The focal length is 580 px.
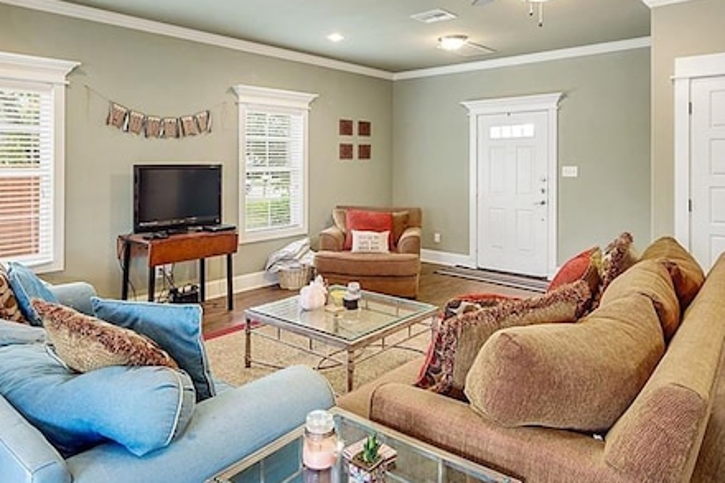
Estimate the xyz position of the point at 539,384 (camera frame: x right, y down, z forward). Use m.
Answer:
(0.42, 0.34, 1.41)

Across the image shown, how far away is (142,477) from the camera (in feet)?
4.54

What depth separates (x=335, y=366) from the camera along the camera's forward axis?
3772 mm

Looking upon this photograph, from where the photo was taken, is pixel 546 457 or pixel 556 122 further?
pixel 556 122

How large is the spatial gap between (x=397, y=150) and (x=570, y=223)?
101 inches

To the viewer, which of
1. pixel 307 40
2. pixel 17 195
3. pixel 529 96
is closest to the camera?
pixel 17 195

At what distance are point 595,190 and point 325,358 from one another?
14.0 feet

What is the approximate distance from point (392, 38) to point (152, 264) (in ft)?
10.5

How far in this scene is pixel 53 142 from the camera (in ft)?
14.7

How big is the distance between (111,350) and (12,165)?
11.5 feet

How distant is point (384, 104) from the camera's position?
7.96 meters

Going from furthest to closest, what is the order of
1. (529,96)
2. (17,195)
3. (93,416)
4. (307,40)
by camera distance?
1. (529,96)
2. (307,40)
3. (17,195)
4. (93,416)

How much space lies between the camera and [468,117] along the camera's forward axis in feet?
24.6

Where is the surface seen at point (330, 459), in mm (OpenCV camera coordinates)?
(-88, 583, 1551)

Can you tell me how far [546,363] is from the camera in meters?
1.40

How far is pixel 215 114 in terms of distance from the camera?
571 centimetres

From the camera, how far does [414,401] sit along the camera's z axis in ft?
5.72

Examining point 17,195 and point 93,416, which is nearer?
point 93,416

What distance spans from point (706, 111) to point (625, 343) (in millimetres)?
3407

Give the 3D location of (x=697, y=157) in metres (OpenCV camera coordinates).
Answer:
(2.42, -0.61, 4.34)

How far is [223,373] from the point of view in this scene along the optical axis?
3.65 metres

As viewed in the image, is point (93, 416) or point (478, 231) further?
point (478, 231)

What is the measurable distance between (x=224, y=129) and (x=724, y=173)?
14.1 feet
